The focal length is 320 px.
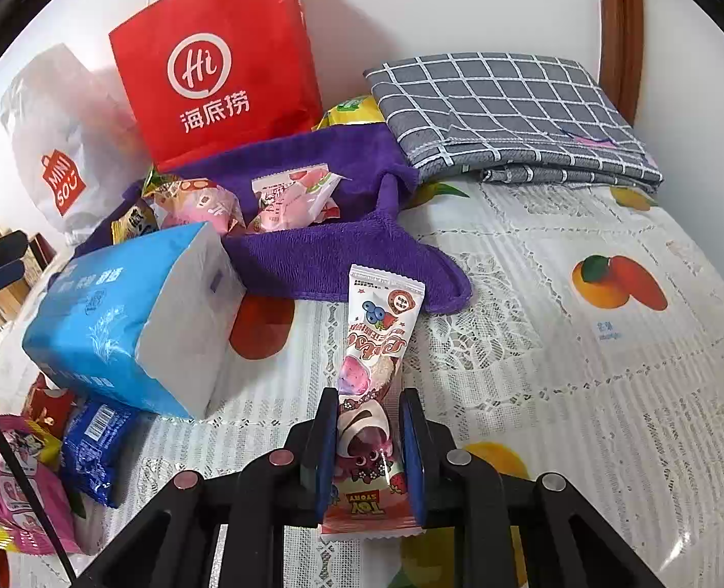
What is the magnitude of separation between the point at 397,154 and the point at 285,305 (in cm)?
14.8

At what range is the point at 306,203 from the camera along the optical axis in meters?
0.191

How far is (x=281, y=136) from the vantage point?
32.8 cm

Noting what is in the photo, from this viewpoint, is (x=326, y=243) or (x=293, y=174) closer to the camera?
(x=326, y=243)

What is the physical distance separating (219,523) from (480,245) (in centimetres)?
19.5

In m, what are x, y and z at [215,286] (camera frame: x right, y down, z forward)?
(-0.078, -0.005, 0.156)

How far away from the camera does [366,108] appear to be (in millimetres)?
317

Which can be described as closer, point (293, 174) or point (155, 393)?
point (155, 393)

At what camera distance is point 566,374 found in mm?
120

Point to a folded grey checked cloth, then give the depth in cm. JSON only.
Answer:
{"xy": [507, 113], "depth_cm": 28.3}

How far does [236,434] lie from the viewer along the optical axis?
0.406 feet

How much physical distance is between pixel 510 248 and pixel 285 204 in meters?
0.146

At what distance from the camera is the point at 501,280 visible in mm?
166

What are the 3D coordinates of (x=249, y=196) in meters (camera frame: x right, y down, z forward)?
(-0.110, -0.096, 0.285)

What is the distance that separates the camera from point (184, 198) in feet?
0.633

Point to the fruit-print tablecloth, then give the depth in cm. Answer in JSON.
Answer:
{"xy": [594, 379], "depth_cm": 11.4}

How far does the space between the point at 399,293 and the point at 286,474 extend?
94 millimetres

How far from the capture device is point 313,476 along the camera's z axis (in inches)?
2.69

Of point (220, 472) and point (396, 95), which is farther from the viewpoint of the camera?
point (396, 95)

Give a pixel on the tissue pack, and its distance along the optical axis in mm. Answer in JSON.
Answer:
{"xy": [124, 323], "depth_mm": 102}
